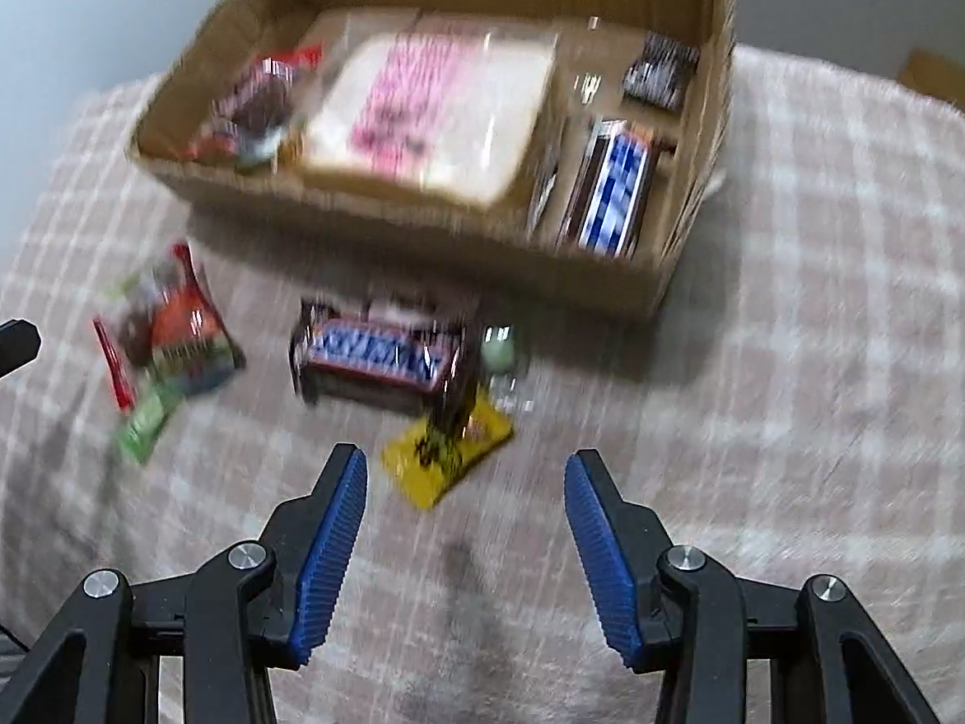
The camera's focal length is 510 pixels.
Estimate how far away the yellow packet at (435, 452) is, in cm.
19.3
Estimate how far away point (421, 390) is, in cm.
17.9
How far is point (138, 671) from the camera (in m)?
0.054
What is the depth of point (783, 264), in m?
0.176
